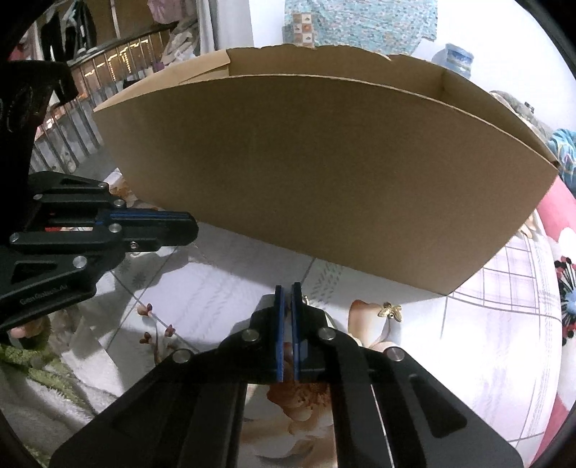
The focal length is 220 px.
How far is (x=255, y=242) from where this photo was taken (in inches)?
6.12

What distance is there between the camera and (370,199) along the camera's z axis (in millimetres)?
86

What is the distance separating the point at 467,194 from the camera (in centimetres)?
6.1

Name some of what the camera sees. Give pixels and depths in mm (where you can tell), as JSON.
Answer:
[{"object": "floral cloth", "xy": [486, 342]}, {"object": "gold butterfly earring", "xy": [391, 310], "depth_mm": 119}, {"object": "cardboard box", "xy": [324, 173], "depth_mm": 84}]

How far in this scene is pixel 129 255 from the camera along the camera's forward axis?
0.16 m

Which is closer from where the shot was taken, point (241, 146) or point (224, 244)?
point (241, 146)

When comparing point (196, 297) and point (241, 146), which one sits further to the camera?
point (196, 297)

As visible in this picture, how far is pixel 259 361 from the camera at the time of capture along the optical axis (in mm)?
68

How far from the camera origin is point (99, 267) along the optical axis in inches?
2.65

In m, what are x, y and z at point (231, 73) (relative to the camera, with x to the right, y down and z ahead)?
(-0.079, -0.238, 0.249)

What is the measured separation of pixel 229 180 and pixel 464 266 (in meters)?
0.14

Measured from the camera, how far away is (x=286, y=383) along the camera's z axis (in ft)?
0.33

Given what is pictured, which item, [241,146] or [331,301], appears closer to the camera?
[241,146]

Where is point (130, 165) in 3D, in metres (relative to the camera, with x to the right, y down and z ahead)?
(-0.128, -0.060, 0.143)

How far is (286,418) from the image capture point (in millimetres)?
87

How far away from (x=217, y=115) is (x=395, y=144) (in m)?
0.07

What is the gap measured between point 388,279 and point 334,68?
0.792ft

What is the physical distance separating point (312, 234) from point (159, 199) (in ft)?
0.46
